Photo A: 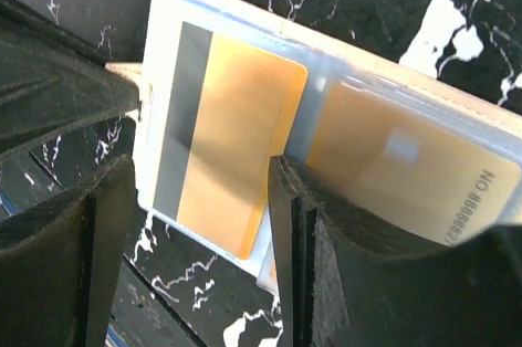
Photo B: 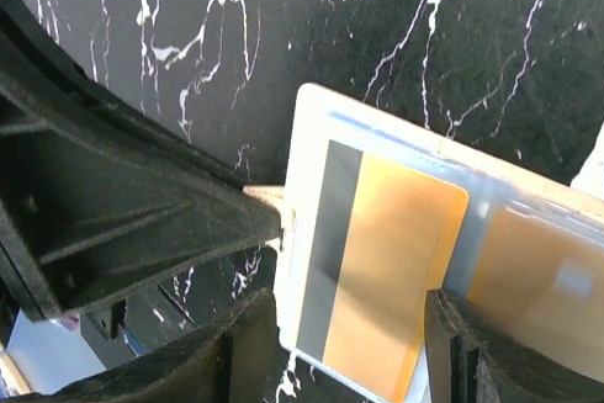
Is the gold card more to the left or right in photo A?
right
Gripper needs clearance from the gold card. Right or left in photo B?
left
